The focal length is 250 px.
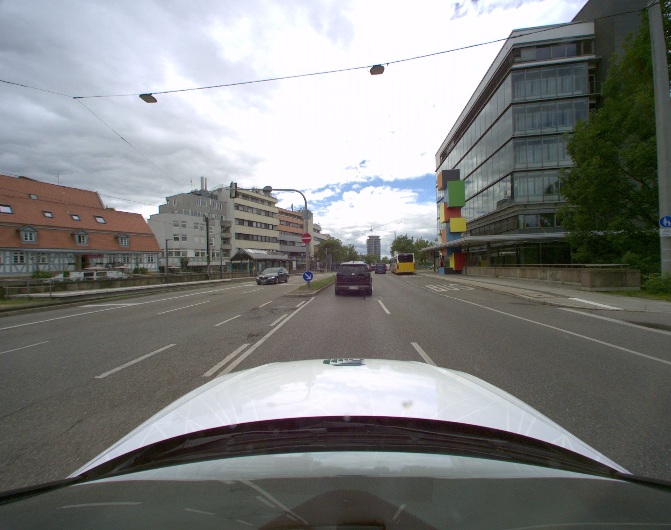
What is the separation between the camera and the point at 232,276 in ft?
118

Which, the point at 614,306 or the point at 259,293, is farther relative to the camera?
the point at 259,293

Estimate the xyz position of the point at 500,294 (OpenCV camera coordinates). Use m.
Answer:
(7.48, 1.45, 11.75)

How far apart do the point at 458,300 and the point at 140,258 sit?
1724 inches

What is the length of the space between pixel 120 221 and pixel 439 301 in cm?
5101

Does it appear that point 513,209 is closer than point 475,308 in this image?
No

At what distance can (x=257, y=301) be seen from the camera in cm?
1086

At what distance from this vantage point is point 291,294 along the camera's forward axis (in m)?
12.3

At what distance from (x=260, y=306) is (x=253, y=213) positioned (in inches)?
2584

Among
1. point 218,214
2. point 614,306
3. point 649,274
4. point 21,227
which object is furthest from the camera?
point 218,214

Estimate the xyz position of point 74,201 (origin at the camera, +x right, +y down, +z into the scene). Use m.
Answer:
(-48.51, -11.16, 45.81)

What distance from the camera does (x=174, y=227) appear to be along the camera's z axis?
5631 centimetres

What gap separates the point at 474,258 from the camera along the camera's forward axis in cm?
2857

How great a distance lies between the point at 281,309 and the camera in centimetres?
887

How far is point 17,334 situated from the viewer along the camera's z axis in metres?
6.30

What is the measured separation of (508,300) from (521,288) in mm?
3149

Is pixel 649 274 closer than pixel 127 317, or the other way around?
pixel 127 317

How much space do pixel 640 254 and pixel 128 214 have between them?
5976 cm

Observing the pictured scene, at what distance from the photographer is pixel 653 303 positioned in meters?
8.19

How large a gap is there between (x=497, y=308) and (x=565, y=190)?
1158 centimetres

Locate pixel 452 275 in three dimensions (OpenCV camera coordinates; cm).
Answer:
(1142, 123, 2543)

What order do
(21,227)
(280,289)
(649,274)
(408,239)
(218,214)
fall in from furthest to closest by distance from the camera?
(218,214), (408,239), (21,227), (280,289), (649,274)

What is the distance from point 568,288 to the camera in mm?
11918
